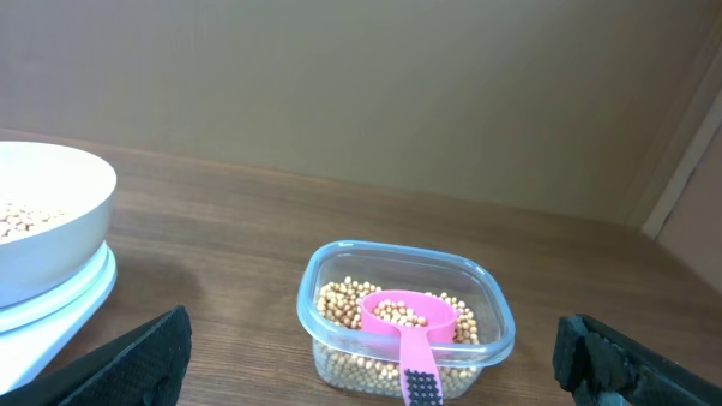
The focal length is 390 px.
[request] how much further forward from fingertips to the white bowl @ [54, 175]
A) 199.9 cm
B) 98.6 cm
C) 48.6 cm
D) 24.0 cm
[reply] D
[request] Would the scoop @ [420, 375] remain out ahead of the end effector after it moves 12 cm forward?
A) Yes
B) No
[reply] B
[request] The white scale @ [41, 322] is how far from the camera?
A) 26.8 cm
B) 13.5 cm
C) 53.2 cm
D) 6.8 cm
[reply] A
[request] side-to-side offset of the white bowl from fingertips
A) left: 28.9 cm
B) right: 28.9 cm
[reply] A
[request] Give the two-axis move, ignoring depth, that centers the gripper on the scoop @ [420, 375].
A) left: 2.1 cm, down: 10.7 cm
B) right: 2.1 cm, up: 10.7 cm
C) right: 2.1 cm, down: 10.7 cm
D) left: 2.1 cm, up: 10.7 cm
[reply] C
